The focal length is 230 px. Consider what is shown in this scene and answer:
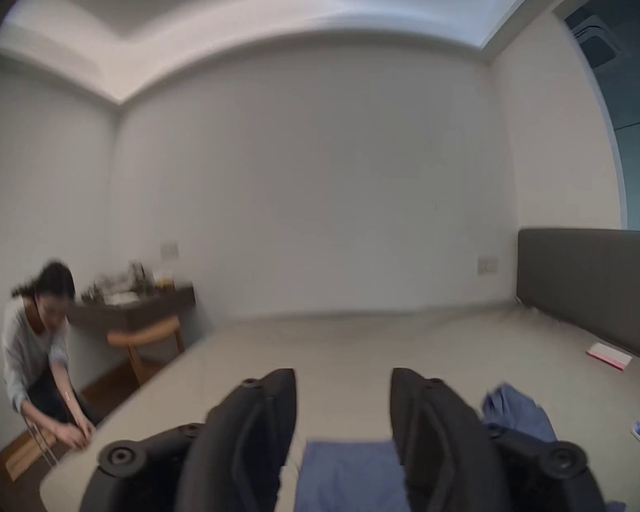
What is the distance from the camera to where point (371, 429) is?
1.594 ft

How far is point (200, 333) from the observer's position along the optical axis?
4.996 ft

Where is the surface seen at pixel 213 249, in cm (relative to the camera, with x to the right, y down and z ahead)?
(-71.0, -5.0, 145.7)

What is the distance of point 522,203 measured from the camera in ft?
3.821

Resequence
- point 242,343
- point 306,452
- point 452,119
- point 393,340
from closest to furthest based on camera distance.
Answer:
point 306,452 < point 393,340 < point 242,343 < point 452,119

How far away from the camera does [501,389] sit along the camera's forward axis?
1.484ft

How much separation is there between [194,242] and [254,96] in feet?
3.526

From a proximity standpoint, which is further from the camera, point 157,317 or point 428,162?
point 428,162

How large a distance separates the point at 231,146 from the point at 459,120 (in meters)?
1.533

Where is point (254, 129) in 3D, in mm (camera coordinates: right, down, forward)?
(-440, -825, 1361)

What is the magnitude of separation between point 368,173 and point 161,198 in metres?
1.476

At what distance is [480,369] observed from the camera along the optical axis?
2.091ft

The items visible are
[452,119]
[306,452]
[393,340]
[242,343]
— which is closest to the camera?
[306,452]

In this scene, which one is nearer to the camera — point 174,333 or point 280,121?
point 174,333

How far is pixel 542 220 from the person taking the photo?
0.988 meters

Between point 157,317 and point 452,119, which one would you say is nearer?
point 157,317

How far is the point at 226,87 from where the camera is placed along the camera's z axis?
134.8 centimetres

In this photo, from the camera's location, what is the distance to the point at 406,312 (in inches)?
51.76

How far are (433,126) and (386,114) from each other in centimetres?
31.5

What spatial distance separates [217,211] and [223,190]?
0.464 feet

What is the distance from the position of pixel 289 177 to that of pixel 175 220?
2.881ft

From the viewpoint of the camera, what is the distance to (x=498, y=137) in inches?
46.96

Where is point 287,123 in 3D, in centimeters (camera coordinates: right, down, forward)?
(-22.3, -84.7, 133.7)
